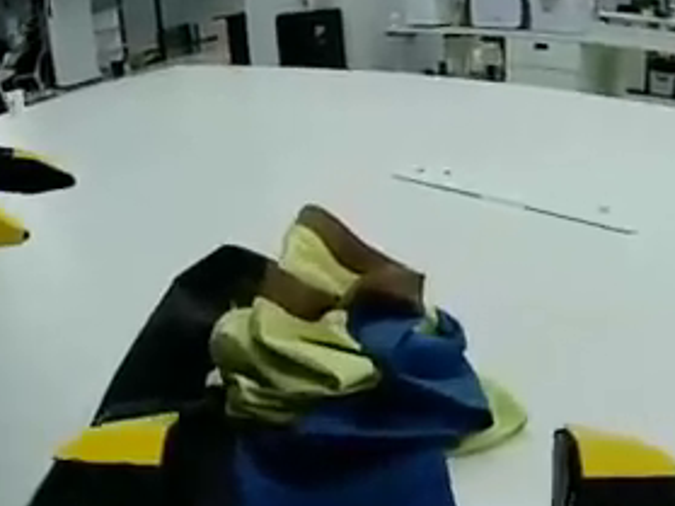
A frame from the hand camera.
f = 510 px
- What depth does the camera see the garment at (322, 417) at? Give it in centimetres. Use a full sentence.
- From the lens, the garment at (322, 417) is about 23.9 cm away.
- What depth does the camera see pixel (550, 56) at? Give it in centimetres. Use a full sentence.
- From the lens, pixel (550, 56) is about 207.5 cm away.
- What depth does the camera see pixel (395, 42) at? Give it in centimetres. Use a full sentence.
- From the lens, pixel (395, 42) is about 286.1 cm away.
